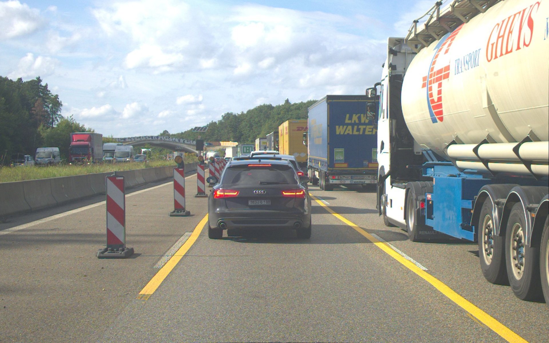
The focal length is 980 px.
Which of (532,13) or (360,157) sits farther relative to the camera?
(360,157)

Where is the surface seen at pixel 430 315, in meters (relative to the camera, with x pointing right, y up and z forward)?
(1.51, -1.40, 9.36)

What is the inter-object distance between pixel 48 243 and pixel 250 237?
3696mm

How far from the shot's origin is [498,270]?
37.4 feet

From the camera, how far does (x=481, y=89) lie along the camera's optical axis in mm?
12094

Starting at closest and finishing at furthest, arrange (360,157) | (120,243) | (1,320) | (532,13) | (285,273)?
(1,320) → (532,13) → (285,273) → (120,243) → (360,157)

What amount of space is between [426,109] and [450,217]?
272cm

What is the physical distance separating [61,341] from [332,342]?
7.30 ft

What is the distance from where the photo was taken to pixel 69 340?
802 cm

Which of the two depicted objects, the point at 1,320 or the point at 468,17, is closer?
the point at 1,320

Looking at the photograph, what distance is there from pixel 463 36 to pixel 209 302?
635cm

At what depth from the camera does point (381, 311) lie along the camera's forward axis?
31.4 ft

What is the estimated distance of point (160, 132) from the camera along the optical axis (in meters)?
14.8

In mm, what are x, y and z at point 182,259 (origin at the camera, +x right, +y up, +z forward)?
(-1311, -1324, 14203)

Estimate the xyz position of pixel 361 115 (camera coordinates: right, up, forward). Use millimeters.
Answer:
(3654, 2149, 40211)

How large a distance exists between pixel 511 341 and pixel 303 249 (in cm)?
805

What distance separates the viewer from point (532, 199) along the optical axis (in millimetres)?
10003

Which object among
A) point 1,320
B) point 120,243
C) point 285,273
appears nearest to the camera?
point 1,320

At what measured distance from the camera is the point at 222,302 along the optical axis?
33.3ft

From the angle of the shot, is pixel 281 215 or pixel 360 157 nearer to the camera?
pixel 281 215

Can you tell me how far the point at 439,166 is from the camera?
18.0 metres

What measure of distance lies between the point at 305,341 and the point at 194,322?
1.37 meters

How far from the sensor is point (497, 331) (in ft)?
28.0
